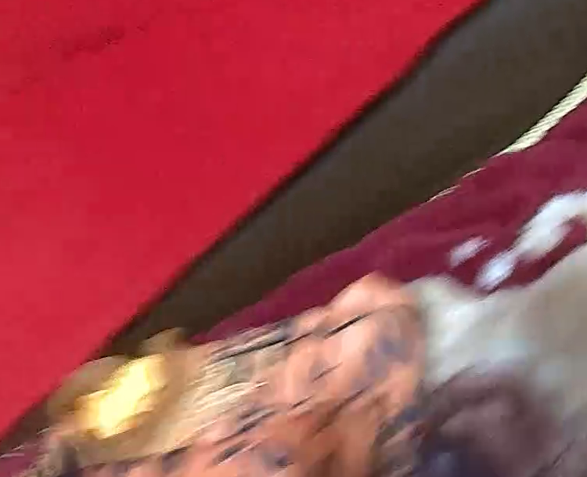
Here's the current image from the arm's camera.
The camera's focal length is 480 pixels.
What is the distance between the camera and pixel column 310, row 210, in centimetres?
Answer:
34.6 centimetres
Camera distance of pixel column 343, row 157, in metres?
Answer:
0.331 metres
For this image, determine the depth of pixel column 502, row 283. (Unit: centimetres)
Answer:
22.3 centimetres
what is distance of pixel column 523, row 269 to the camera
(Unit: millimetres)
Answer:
220 millimetres
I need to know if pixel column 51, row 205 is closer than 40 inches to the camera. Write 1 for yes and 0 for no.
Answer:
1
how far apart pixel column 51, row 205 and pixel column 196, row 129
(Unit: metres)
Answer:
0.175 metres
